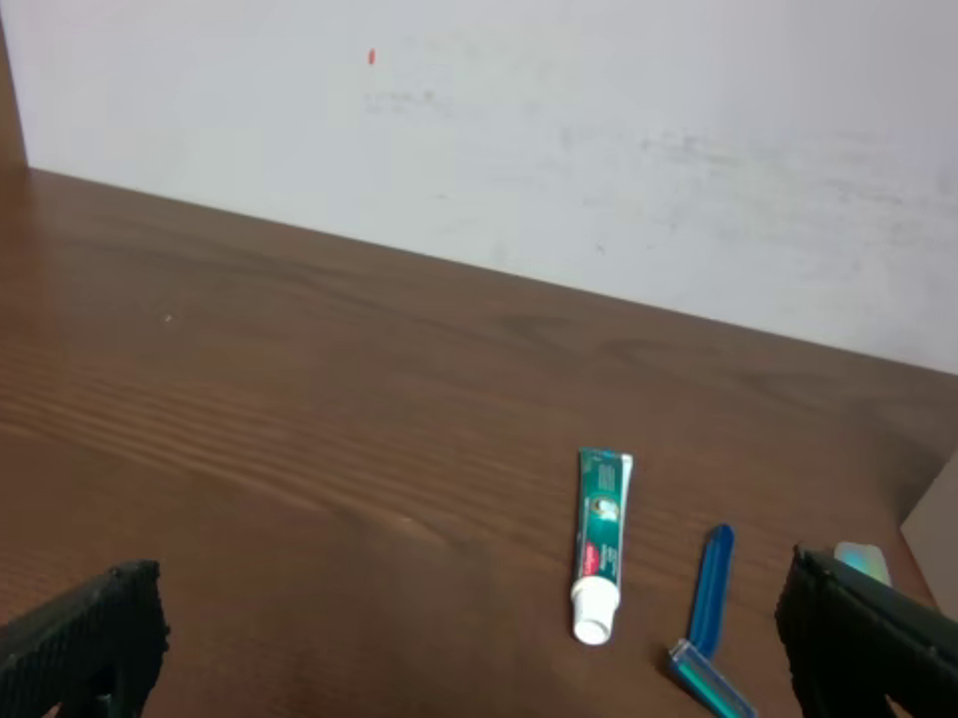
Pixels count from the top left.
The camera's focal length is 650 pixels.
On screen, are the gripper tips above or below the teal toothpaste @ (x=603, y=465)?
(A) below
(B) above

(A) below

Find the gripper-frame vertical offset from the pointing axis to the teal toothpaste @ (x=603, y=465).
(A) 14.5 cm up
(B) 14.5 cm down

(B) 14.5 cm down

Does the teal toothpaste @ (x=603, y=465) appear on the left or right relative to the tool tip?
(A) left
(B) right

(B) right

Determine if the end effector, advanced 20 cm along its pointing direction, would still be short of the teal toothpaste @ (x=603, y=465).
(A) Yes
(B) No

(A) Yes

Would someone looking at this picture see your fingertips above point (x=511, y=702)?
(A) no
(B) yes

(B) yes

